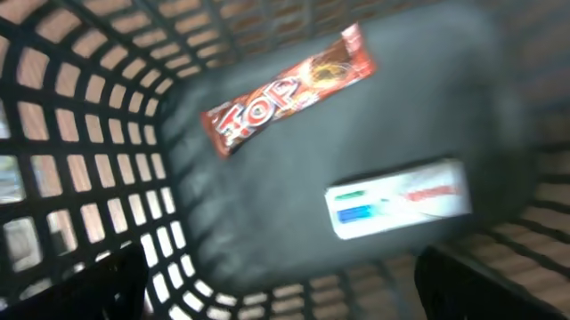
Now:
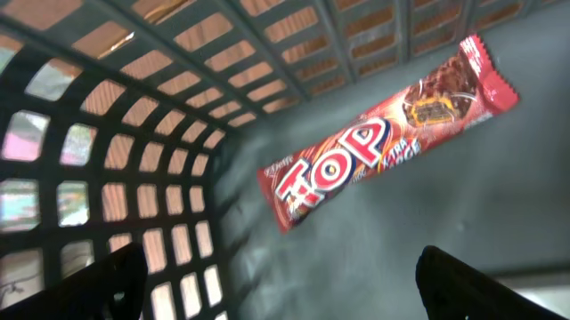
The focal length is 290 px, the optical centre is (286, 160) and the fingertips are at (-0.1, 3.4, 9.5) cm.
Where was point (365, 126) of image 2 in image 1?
[282, 81]
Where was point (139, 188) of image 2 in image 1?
[111, 120]
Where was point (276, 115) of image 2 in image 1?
[215, 70]
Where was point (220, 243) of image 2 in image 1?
[171, 170]
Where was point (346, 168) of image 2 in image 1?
[269, 111]
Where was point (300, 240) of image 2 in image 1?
[235, 165]
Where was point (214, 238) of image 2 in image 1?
[165, 167]
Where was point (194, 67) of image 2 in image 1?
[163, 25]
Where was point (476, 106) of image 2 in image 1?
[351, 72]
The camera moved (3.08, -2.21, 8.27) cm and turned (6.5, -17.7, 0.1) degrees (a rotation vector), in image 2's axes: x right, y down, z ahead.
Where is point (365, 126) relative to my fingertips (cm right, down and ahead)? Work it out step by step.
Match in image 1: (282, 81)
Lens distortion: small
Corrected for the turn = (282, 81) rotated by (-6.5, 17.7, -0.1) degrees = (373, 113)
Shift in y = 113 - 126 = -13 px
Pixels from centre = 113 - 160 = -47 px
Depth = (focal length · move down - pixels from centre · move ahead) / shift = (290 · (-2.21) - (-47) · 8.27) / (-13) = (-640.9 - (-388.69)) / (-13) = -252.21 / (-13) = 19.4 cm
Right of the camera = (x - centre x) · depth / focal length = (365 - 286) · 19.4 / 290 = 5.3 cm
Down from the camera = (y - centre y) · depth / focal length = (126 - 160) · 19.4 / 290 = -2.3 cm
From the fingertips = (right, down, depth) - fingertips = (5.3, -2.3, 19.4) - (-0.1, 3.4, 9.5) = (5.4, -5.7, 9.9) cm
Between the fingers? no
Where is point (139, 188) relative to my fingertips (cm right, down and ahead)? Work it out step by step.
Match in image 1: (111, 120)
Lens distortion: small
Corrected for the turn = (111, 120) rotated by (-6.5, 17.7, -0.1) degrees = (218, 156)
Shift in x = 218 - 139 = 79 px
Pixels from centre = 218 - 286 = -68 px
Depth = (focal length · move right - pixels from centre · move ahead) / shift = (290 · 3.08 - (-68) · 8.27) / 79 = (893.2 - (-562.36)) / 79 = 1455.56 / 79 = 18.4 cm
Right of the camera = (x - centre x) · depth / focal length = (139 - 286) · 18.4 / 290 = -9.3 cm
Down from the camera = (y - centre y) · depth / focal length = (188 - 160) · 18.4 / 290 = 1.8 cm
From the fingertips = (right, down, depth) - fingertips = (-9.3, 1.8, 18.4) - (-0.1, 3.4, 9.5) = (-9.2, -1.6, 8.9) cm
Between the fingers? no
